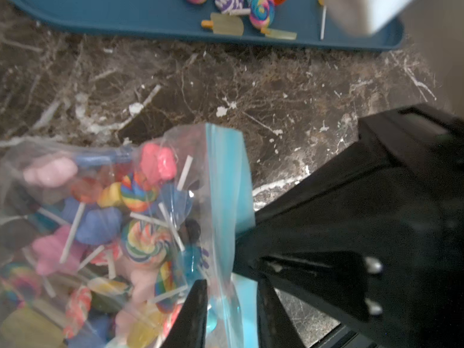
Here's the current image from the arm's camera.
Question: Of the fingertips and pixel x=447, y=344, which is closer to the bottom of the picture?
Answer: Pixel x=447, y=344

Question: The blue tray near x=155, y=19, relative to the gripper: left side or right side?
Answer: Left

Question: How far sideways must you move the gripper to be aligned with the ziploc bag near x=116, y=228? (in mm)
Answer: Left 64 mm

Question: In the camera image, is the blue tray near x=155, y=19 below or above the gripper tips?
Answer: Above

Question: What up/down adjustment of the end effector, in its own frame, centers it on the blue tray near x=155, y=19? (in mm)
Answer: Up 118 mm

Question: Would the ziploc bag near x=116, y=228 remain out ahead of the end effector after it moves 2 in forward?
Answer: No

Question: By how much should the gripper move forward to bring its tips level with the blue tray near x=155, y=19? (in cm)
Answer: 11.1 cm

